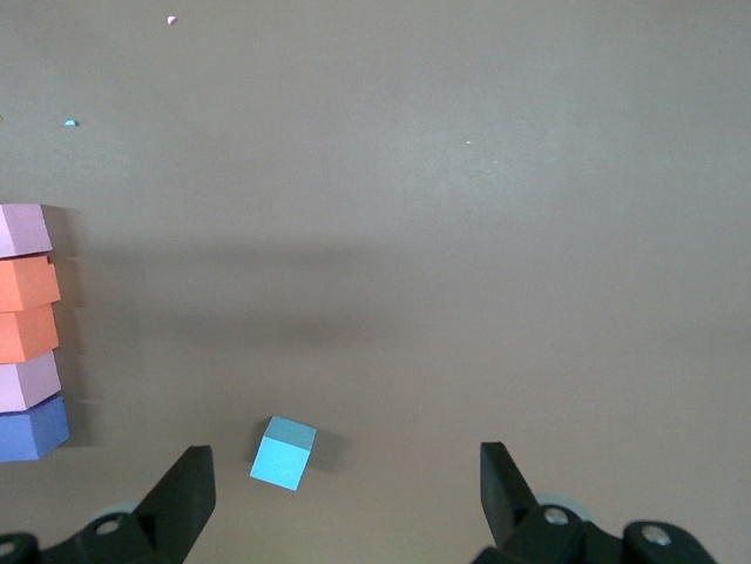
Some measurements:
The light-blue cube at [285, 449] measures 6.1 centimeters across.
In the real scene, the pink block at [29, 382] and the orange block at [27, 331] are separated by 6.4 centimeters, point to point.
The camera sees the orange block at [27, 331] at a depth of 54.3 centimeters.
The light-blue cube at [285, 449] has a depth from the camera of 55.8 centimeters.
